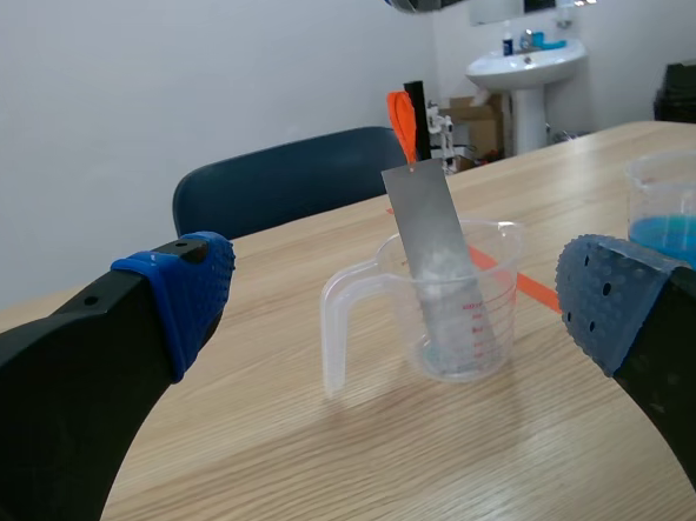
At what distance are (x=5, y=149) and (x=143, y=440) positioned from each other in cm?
83.3

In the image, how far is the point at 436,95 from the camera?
8.037 feet

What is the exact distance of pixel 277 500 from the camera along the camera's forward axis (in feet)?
0.815

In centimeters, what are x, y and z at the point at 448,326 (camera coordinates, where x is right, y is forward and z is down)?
(5.9, 27.3, 3.9)

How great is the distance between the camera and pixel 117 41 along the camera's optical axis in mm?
1024

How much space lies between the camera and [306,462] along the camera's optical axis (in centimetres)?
26.9

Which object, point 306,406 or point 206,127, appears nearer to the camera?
point 306,406

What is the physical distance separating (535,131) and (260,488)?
2.532 meters

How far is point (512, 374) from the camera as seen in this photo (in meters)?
0.305

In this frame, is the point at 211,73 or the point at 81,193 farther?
the point at 211,73

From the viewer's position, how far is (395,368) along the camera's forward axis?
0.332 m

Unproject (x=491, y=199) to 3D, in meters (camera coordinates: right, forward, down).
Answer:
(0.189, 0.607, -0.080)

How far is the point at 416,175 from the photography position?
13.26 inches

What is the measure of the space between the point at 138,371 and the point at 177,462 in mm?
232

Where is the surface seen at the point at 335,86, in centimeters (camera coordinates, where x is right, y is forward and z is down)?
(-4.7, 169.2, -63.8)

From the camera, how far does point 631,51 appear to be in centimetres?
232.4

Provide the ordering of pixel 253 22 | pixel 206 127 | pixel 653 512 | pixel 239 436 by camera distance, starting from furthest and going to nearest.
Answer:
pixel 253 22 → pixel 206 127 → pixel 239 436 → pixel 653 512

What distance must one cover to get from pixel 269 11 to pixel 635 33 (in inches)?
76.85

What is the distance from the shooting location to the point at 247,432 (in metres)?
0.299

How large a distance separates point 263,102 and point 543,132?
5.488 feet

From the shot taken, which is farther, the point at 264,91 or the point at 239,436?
the point at 264,91

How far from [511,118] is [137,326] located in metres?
2.700

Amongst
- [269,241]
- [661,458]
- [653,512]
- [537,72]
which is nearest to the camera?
[653,512]
